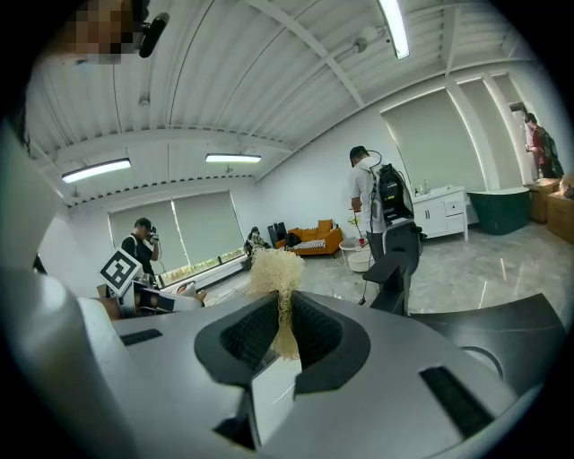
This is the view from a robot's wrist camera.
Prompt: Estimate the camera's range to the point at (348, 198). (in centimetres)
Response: The point at (348, 198) sits about 272.4 cm away.

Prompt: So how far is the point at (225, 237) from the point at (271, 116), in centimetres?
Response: It's about 326.7 cm.

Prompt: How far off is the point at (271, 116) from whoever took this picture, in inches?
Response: Roughly 79.2 in from the viewpoint.

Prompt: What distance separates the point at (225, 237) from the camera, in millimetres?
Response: That's 3812 mm.

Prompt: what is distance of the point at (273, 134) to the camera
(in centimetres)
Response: Roughly 254.5 cm from the viewpoint.

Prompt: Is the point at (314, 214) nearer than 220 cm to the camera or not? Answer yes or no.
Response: No

